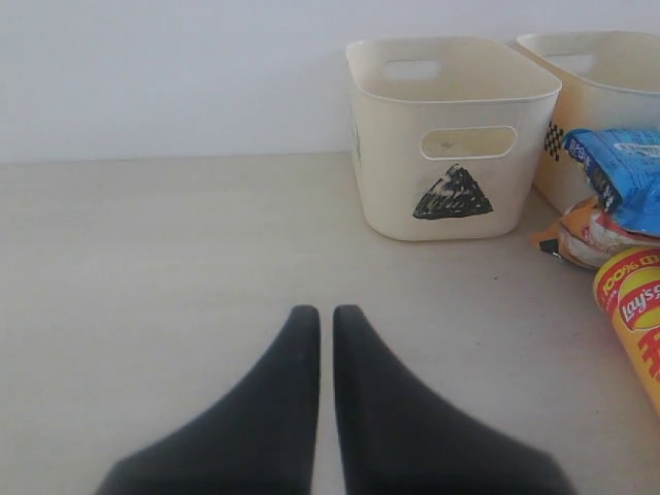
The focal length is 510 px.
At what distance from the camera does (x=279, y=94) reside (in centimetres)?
64.7

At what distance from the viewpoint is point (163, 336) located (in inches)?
15.55

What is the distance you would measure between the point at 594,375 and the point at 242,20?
50.6cm

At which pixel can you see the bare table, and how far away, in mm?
[155, 258], 487 mm

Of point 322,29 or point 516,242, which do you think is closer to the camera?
point 516,242

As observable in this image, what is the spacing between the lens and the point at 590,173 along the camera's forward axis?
14.40 inches

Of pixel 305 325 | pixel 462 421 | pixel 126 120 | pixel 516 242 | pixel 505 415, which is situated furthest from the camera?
pixel 126 120

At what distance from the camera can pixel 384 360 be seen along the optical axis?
88mm

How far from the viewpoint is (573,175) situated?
1.591 ft

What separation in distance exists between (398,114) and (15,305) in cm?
35.5

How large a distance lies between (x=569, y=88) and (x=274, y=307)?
327 mm

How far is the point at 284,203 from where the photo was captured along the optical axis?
573mm

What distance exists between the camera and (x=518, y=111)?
40.7cm

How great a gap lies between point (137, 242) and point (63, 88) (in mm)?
259

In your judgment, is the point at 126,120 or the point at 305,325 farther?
the point at 126,120

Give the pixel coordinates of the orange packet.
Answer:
(588, 232)

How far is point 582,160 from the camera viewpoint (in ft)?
1.24

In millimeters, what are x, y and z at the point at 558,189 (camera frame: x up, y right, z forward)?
(35, 231, 512)

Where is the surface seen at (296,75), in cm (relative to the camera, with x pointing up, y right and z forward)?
(18.6, -3.9, 63.5)

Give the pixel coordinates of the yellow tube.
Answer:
[634,319]
